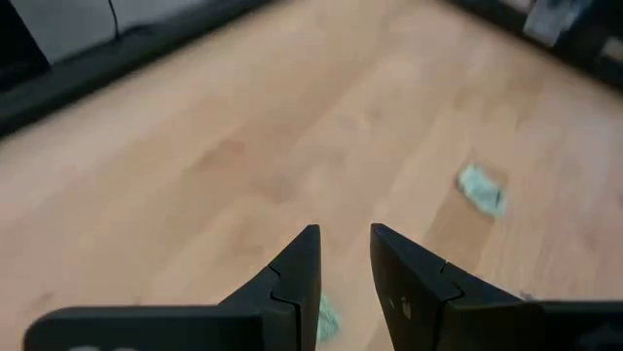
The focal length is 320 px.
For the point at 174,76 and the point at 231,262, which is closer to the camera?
the point at 231,262

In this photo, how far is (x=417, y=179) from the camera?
293 millimetres

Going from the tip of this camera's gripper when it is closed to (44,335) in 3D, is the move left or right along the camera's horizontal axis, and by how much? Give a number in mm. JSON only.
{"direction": "left", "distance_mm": 41}

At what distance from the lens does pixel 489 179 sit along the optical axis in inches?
12.24

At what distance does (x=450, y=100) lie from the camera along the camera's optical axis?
368mm

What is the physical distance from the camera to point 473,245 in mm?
266

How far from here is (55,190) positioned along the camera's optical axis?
221 millimetres

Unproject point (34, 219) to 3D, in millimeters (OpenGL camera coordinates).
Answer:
(-187, -27, -208)

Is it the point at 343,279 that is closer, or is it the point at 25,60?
the point at 343,279

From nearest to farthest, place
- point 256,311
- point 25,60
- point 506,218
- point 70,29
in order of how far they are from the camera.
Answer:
1. point 256,311
2. point 506,218
3. point 25,60
4. point 70,29

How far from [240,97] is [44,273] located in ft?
0.66

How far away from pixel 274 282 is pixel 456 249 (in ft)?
0.77

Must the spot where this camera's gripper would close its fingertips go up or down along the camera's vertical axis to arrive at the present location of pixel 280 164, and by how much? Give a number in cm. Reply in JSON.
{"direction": "up", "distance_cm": 3.2}

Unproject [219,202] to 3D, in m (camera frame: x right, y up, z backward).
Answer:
(-0.073, -0.018, -0.242)

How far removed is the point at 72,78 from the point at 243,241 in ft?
0.65

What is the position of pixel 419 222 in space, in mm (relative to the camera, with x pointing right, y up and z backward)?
(89, -37, -267)

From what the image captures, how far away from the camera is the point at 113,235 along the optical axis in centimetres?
21.3

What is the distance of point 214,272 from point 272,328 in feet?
0.63

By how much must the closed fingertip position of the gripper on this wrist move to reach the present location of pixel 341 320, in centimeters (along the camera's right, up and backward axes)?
(0.8, -7.6, -10.3)

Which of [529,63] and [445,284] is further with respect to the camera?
[529,63]

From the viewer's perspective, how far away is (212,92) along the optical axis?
0.988ft

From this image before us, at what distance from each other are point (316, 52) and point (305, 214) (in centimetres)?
21.1

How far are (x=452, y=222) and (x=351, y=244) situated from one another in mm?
97

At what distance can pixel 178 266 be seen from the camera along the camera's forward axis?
0.21 metres

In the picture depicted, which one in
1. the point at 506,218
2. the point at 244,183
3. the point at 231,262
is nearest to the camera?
the point at 231,262

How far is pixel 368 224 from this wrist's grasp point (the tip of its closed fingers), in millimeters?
152

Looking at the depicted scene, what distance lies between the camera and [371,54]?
387mm
